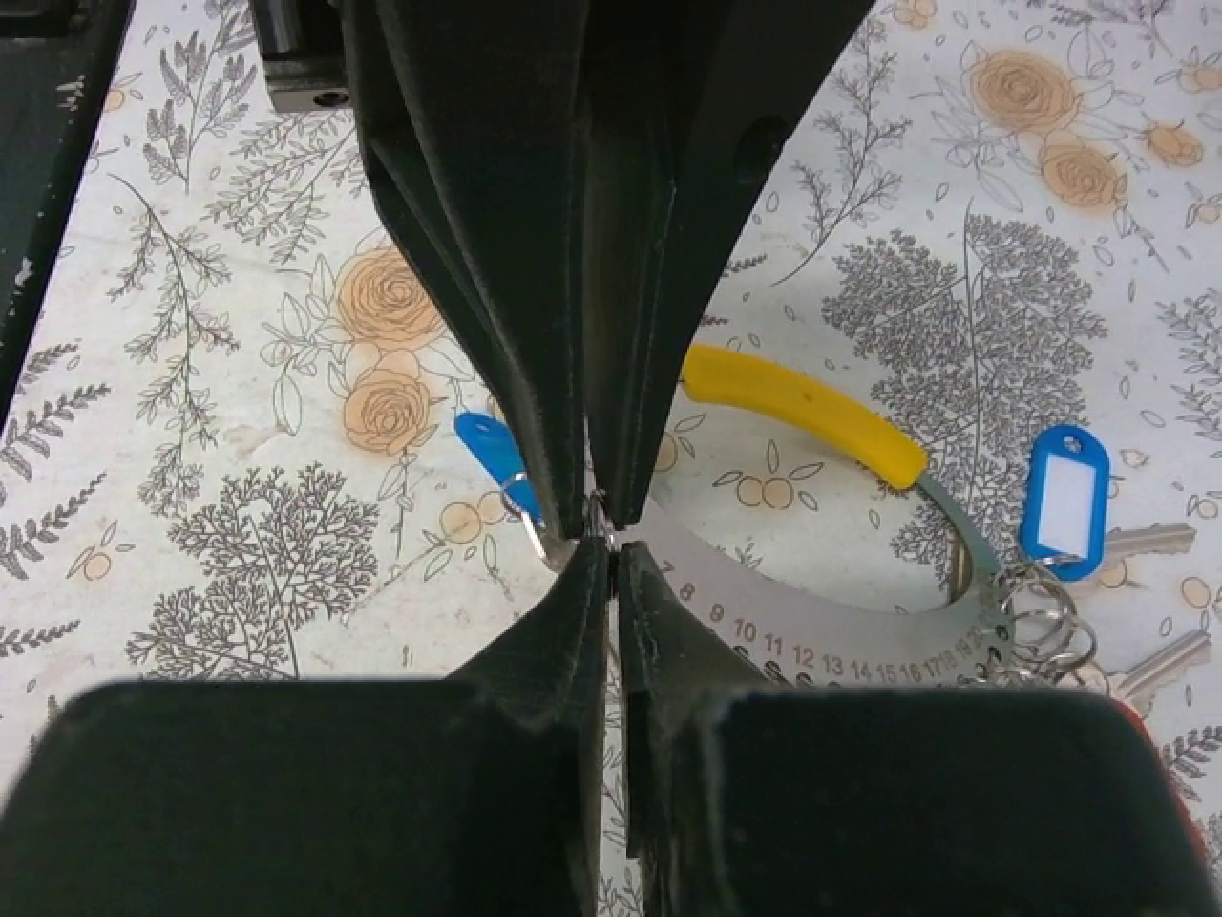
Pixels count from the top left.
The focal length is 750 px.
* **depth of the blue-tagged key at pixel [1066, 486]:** 21.5 centimeters
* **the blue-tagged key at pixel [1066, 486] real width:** 2.3 centimeters
